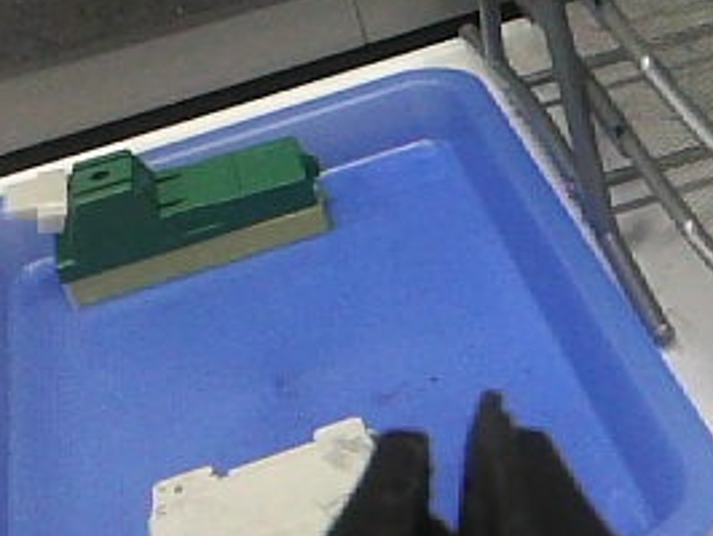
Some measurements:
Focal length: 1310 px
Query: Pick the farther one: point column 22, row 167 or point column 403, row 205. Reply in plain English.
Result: Point column 22, row 167, it's more distant.
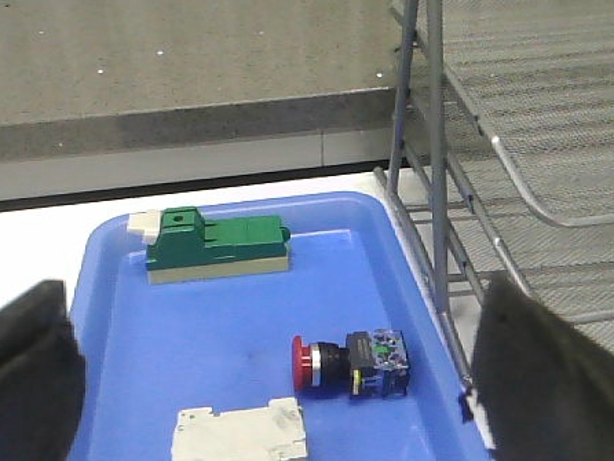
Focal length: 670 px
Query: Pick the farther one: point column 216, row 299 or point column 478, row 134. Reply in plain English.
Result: Point column 216, row 299, it's more distant.
